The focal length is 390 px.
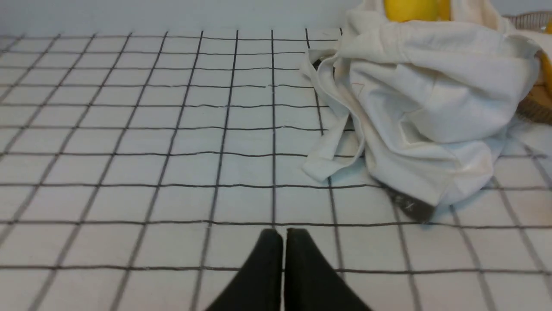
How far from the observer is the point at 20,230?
27.2cm

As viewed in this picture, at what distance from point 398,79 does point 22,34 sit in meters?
0.480

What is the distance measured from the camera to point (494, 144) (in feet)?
1.098

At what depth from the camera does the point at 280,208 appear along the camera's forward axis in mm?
298

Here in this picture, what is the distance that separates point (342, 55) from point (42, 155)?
0.270 m

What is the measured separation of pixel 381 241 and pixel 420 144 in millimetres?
91

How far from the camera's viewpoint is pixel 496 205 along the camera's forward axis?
310 mm

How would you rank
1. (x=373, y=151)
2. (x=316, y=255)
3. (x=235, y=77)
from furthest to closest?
(x=235, y=77) > (x=373, y=151) > (x=316, y=255)

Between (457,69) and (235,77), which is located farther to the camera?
(235,77)

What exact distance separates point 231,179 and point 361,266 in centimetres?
12.4

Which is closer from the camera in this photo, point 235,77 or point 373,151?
point 373,151

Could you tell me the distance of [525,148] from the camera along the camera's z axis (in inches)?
14.05

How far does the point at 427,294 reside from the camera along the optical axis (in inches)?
9.96

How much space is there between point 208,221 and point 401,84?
0.177 meters

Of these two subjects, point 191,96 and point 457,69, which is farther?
point 191,96

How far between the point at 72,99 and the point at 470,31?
1.203 feet

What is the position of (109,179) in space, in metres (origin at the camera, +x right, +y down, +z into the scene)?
(-0.135, 0.015, 0.314)

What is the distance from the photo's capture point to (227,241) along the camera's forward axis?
274 mm

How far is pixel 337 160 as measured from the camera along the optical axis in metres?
0.337

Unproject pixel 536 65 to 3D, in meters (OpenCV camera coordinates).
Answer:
(0.201, -0.073, 0.303)

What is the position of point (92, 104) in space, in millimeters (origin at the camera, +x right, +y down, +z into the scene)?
(-186, -56, 391)

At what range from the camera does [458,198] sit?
294mm

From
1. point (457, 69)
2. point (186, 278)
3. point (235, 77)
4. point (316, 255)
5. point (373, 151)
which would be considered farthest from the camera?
point (235, 77)
